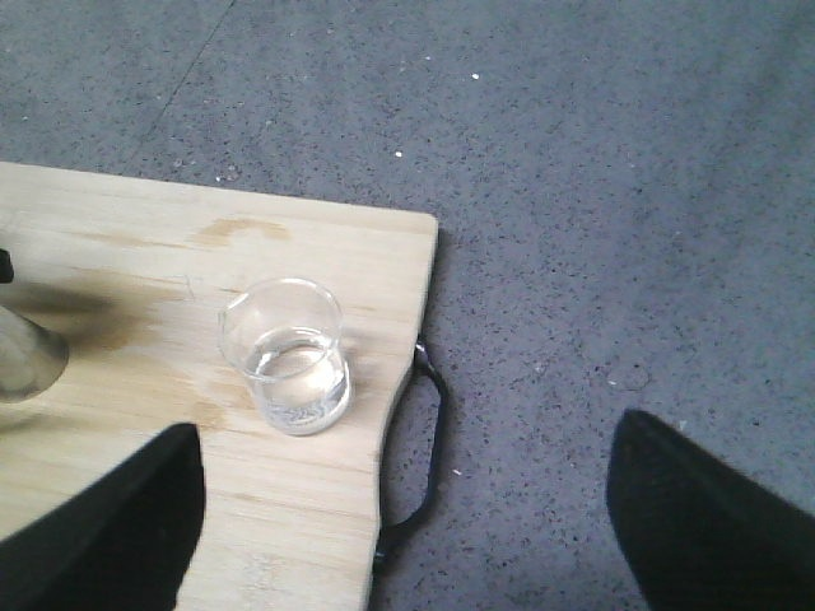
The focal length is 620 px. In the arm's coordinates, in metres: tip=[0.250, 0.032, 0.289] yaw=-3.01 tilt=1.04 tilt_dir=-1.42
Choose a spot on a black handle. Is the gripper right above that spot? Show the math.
Black handle: pixel (395, 535)
Going straight down, the gripper lands: below the picture
Error right in the picture: about -0.015 m
Error up in the picture: about 0.037 m
Picture right, in the arm's axes = (cos(yaw), sin(yaw)) = (cos(-3.01), sin(-3.01)) = (-0.991, -0.131)
Picture up, in the arm's axes = (-sin(yaw), cos(yaw)) = (0.131, -0.991)
Move = error right * picture right + error up * picture up = -0.015 * (-0.991, -0.131) + 0.037 * (0.131, -0.991) = (0.020, -0.035) m
New position = tip + move = (0.250, 0.032) + (0.020, -0.035) = (0.270, -0.003) m
Distance to move = sqrt(0.020^2 + (-0.035)^2) = 0.040 m
Lined up (within 0.02 m)? 0.040 >= 0.02, so no
